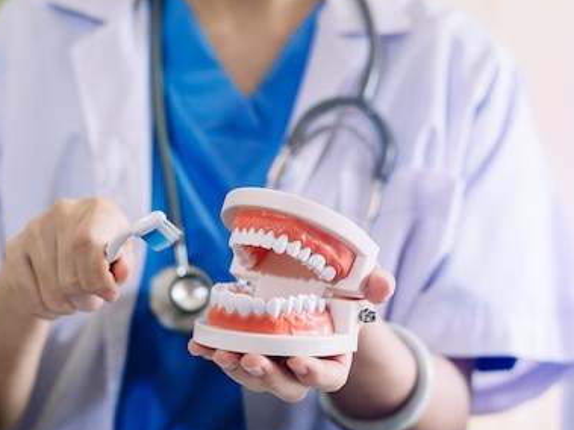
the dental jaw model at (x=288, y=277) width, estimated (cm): 8.2
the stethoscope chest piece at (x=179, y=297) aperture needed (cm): 4.4
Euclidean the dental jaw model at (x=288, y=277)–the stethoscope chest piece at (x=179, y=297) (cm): 30.8
